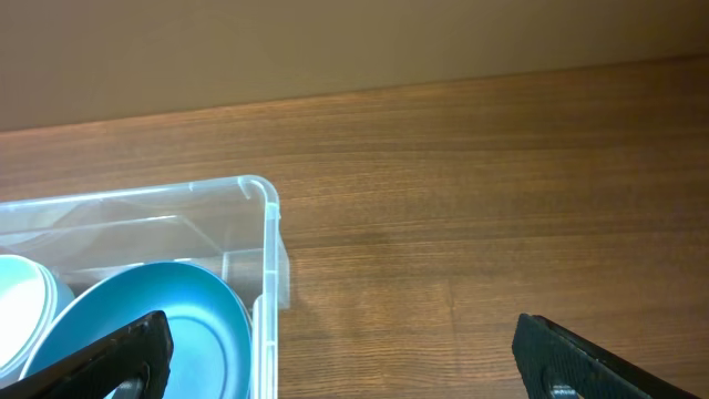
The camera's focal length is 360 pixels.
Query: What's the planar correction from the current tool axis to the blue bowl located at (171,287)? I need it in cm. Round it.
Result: 18 cm to the left / 15 cm down
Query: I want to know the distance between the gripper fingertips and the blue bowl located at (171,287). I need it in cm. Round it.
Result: 31 cm
